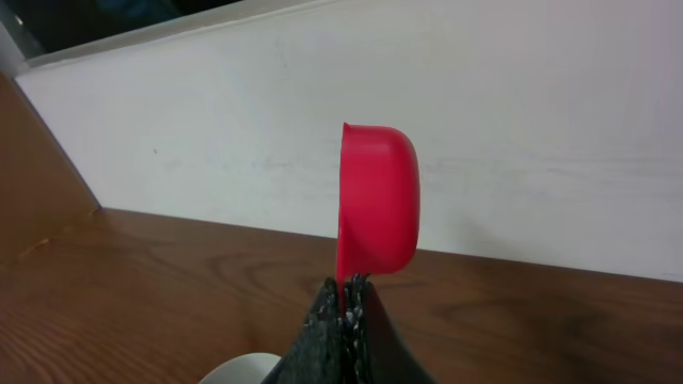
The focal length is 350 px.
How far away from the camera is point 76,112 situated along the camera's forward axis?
29.22 inches

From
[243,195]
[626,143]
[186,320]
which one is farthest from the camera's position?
[243,195]

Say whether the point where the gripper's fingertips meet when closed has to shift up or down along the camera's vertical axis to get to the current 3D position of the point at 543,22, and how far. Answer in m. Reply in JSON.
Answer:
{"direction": "up", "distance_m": 0.190}

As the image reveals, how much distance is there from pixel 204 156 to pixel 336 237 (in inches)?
11.18

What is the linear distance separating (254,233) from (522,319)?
0.471 m

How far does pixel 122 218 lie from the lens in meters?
0.860

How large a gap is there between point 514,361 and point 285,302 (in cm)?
29.8

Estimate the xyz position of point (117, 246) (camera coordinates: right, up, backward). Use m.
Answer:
(-0.475, -0.123, -0.741)

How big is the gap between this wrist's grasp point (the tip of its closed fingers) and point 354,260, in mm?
16

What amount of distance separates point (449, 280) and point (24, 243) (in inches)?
37.70

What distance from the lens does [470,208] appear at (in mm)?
459

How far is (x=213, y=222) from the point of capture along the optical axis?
74.1 centimetres

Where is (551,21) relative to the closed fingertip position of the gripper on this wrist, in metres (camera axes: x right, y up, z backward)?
(0.196, 0.190, -0.220)

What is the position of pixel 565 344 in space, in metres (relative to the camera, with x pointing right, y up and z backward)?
(0.240, -0.163, -0.363)

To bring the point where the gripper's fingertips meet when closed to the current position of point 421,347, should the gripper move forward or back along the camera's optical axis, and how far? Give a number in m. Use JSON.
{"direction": "forward", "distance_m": 0.301}

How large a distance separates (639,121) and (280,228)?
0.532 m

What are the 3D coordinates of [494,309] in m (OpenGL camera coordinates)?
(0.189, -0.145, -0.415)

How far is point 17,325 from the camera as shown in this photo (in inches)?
23.13

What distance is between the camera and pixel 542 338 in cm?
37.3

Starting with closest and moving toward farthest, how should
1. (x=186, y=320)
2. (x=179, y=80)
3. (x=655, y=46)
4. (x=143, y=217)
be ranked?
(x=655, y=46), (x=186, y=320), (x=179, y=80), (x=143, y=217)

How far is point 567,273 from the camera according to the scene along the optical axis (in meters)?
0.436

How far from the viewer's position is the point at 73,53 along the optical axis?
0.677 metres

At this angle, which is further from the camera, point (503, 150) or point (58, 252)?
point (58, 252)

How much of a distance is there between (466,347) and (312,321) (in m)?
0.370

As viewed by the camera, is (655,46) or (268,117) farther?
(268,117)

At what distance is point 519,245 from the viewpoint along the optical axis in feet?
1.505

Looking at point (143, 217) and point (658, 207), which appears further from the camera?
point (143, 217)
